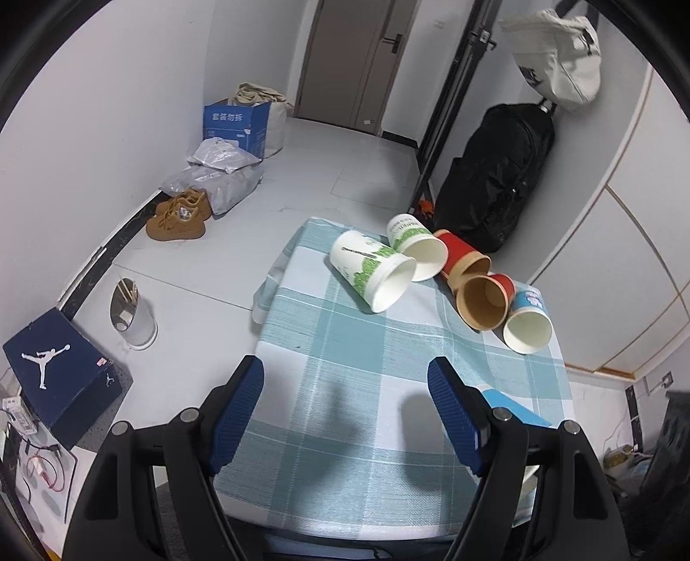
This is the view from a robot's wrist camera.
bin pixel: 133,314
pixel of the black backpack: 496,173
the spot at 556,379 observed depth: 280 mm
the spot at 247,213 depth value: 1001 mm
